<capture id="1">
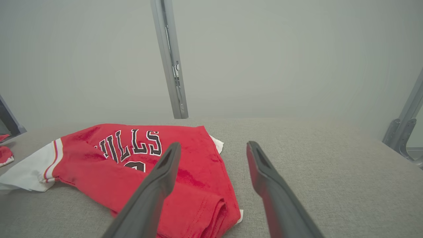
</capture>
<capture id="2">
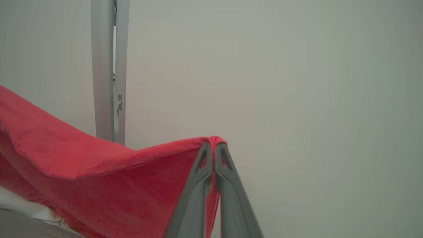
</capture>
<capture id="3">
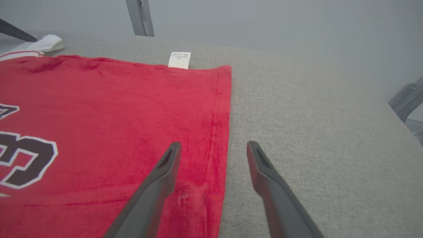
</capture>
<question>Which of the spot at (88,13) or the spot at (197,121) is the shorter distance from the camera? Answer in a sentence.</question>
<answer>That would be the spot at (197,121).</answer>
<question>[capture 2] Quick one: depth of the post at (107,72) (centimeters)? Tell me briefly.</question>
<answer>42.0 centimeters.</answer>
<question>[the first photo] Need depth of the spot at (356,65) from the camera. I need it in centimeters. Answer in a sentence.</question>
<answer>I'd estimate 59.9 centimeters.</answer>
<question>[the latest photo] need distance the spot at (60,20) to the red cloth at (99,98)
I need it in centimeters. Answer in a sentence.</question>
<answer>They're about 70.6 centimeters apart.</answer>
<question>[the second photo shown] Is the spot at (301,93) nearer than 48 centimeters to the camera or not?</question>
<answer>yes</answer>
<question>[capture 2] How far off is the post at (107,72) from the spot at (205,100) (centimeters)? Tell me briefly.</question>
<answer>Just about 28.8 centimeters.</answer>
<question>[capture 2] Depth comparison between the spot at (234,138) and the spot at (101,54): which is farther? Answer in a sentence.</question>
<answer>The spot at (101,54) sits farther back.</answer>
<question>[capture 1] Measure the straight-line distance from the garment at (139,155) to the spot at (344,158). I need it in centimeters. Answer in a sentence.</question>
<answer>My estimate is 35.7 centimeters.</answer>
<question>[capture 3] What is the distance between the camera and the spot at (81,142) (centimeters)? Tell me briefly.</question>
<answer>Looks like 13.5 centimeters.</answer>
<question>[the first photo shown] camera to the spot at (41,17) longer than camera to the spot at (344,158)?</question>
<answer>yes</answer>
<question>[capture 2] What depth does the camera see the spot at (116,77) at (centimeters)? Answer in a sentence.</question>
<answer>It's roughly 42.1 centimeters from the lens.</answer>
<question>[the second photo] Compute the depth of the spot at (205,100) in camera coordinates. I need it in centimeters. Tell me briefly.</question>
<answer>Depth: 33.4 centimeters.</answer>
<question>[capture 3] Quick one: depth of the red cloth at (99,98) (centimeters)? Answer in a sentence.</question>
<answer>It's 17.0 centimeters away.</answer>
